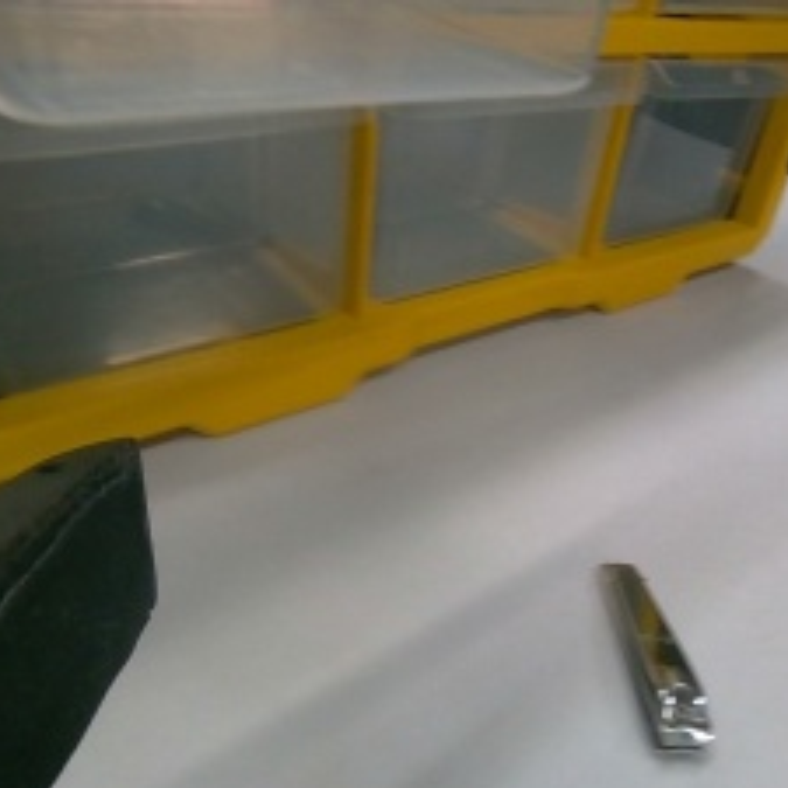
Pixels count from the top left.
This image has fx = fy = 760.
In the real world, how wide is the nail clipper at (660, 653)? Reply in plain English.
1.3 centimeters wide.

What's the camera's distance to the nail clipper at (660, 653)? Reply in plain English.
That's 17.9 centimeters.

